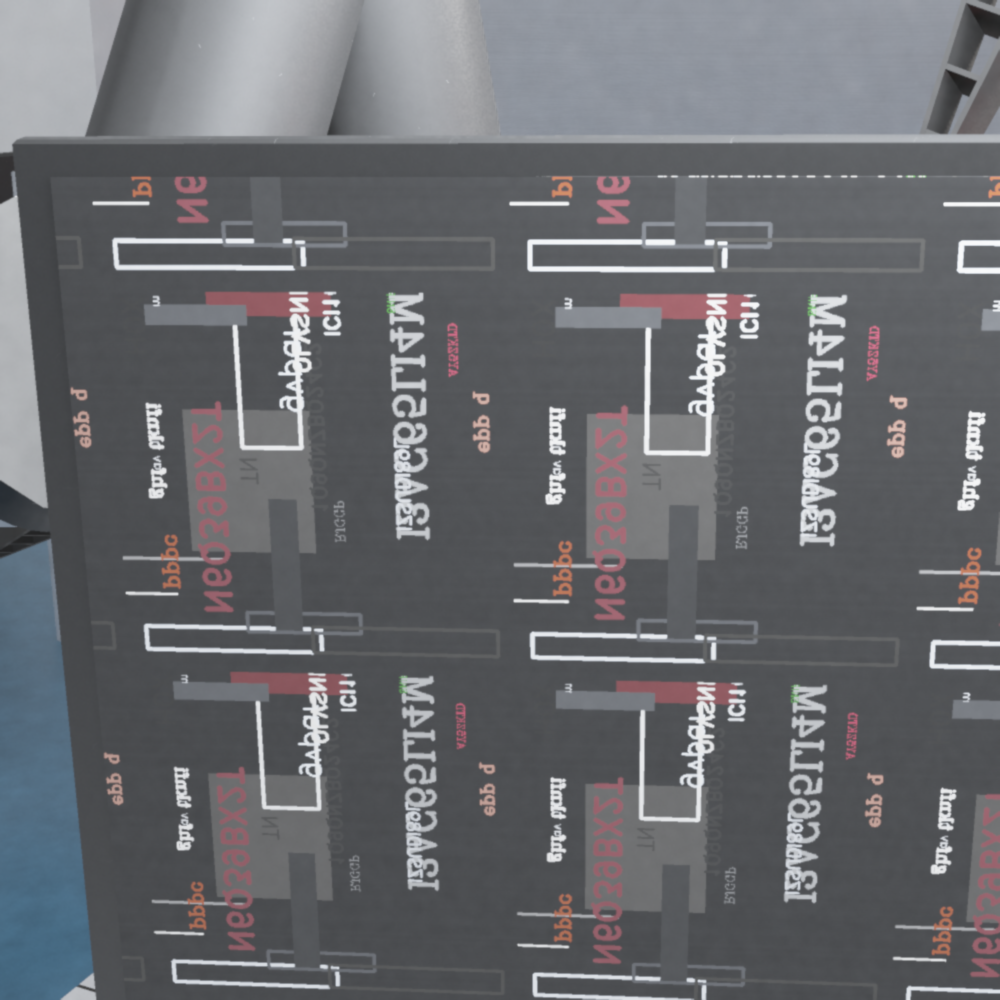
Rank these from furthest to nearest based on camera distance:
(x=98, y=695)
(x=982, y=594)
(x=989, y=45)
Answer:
(x=989, y=45) → (x=98, y=695) → (x=982, y=594)

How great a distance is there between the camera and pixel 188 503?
18.15 inches

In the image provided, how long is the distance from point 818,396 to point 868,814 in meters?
0.117

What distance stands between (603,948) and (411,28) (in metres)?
0.299

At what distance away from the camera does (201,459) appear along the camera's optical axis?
457 millimetres

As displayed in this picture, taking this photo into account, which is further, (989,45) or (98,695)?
(989,45)

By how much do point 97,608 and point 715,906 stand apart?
7.32 inches

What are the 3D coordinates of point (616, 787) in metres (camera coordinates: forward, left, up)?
(0.477, -0.031, -0.077)

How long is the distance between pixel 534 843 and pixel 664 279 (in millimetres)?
159

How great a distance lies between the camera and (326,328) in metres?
0.443

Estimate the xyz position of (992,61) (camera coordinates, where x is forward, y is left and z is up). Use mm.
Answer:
(595, -165, 147)

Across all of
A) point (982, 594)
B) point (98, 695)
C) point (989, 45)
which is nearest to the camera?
point (982, 594)

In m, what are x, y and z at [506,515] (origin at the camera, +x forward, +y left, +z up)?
(0.455, -0.002, -0.004)

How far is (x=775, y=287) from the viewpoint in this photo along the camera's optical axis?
1.412 ft

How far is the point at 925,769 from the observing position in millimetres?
468

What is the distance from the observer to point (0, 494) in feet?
2.021

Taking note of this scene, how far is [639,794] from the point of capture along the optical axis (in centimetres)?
47.7

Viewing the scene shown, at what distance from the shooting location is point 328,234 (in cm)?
43.5

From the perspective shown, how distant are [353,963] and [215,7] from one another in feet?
0.942

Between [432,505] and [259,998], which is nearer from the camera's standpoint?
[432,505]

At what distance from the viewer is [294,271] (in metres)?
0.439

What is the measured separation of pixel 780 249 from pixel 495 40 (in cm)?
365.0
